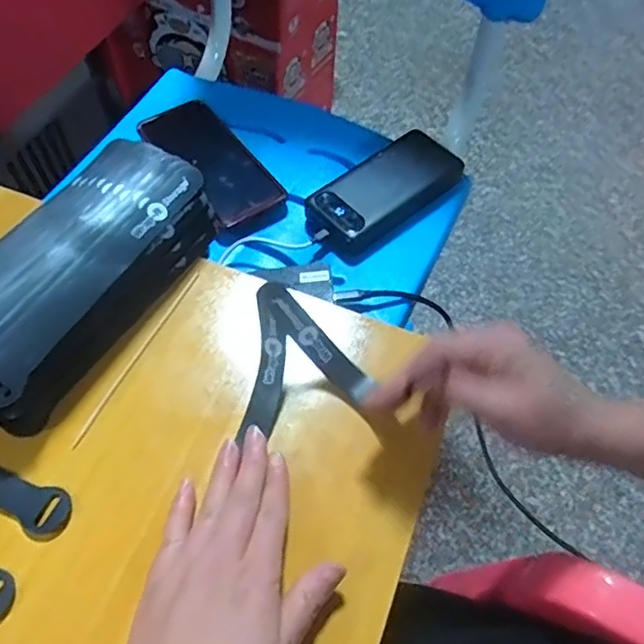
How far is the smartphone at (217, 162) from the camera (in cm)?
60.0
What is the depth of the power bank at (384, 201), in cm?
57.2
